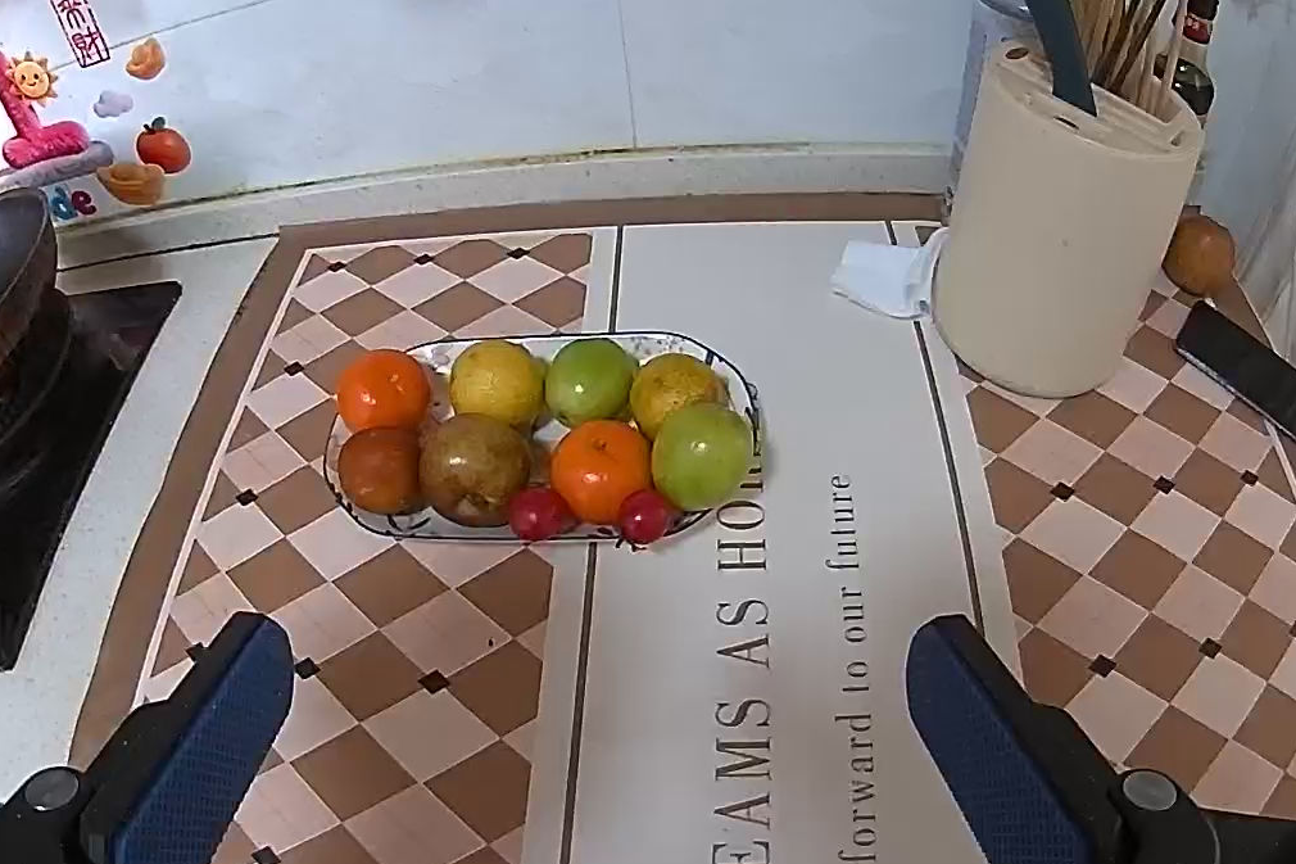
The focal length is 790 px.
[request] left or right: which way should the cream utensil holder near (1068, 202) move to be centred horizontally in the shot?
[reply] left
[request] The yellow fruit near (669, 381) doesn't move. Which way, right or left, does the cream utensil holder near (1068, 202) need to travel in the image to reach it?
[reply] left
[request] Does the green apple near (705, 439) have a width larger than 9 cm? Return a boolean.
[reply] false
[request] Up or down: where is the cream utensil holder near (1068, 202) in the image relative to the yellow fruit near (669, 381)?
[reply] up
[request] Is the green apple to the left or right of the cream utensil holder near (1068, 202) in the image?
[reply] left
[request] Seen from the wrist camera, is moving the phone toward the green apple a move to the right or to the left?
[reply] left
